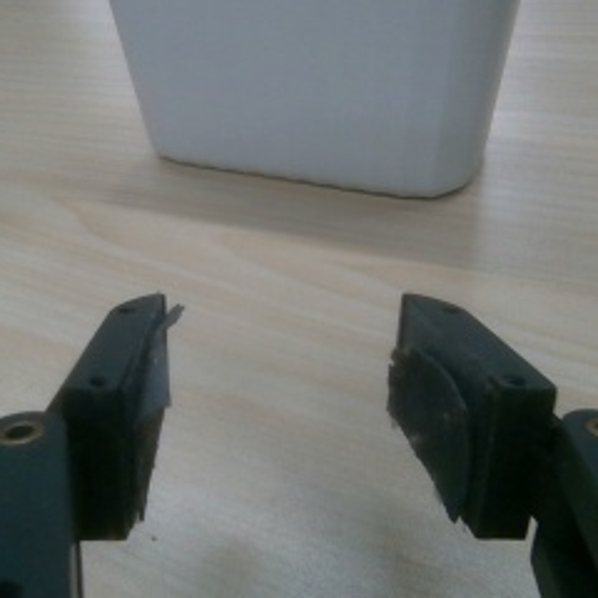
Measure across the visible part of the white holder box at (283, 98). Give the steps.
Physical span ≈ 13.9 cm
Opposite edges: (140, 98), (494, 98)
Apparent span = 494 − 140 = 354 px
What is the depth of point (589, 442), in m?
0.064
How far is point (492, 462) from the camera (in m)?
0.072
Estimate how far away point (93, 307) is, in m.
0.185
